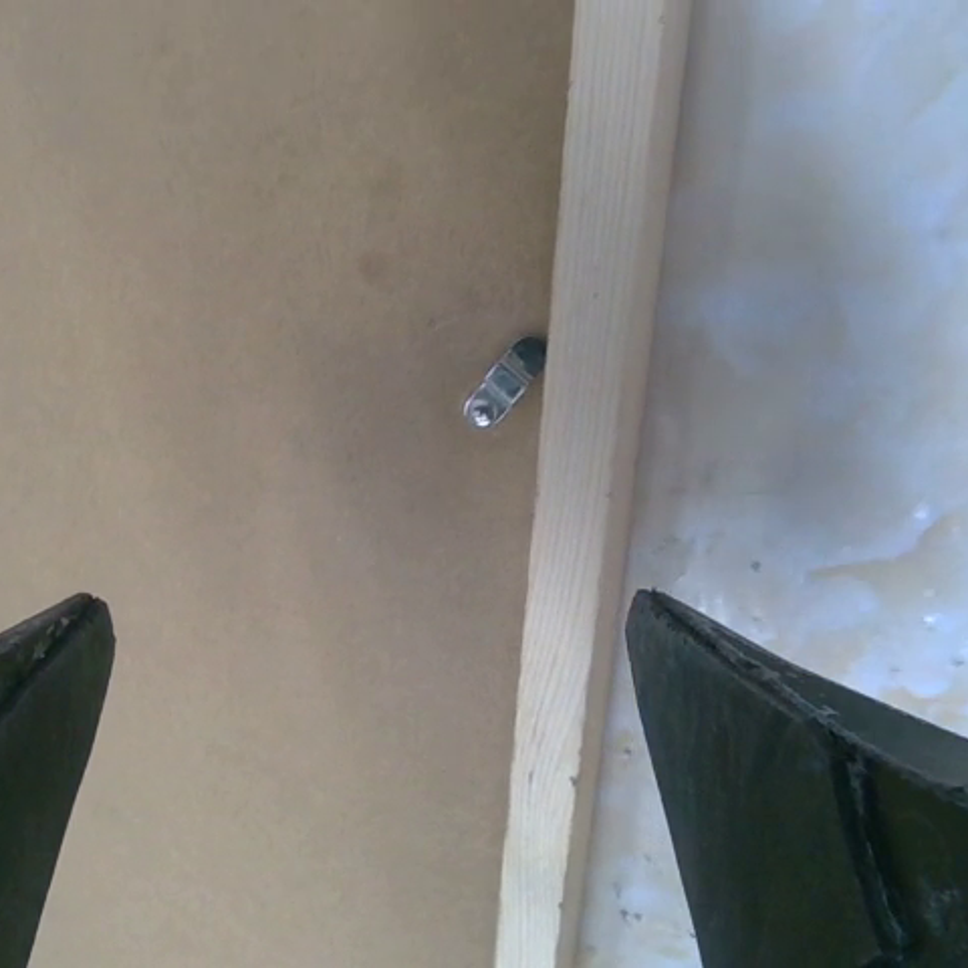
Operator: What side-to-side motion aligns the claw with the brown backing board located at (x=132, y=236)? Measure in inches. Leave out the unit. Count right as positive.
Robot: -2.4
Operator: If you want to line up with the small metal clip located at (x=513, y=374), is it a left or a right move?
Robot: right
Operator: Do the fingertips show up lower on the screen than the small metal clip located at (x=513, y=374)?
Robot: yes
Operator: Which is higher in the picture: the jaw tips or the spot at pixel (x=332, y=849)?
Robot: the jaw tips
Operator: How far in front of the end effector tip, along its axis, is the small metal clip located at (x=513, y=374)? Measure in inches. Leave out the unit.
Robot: 2.0
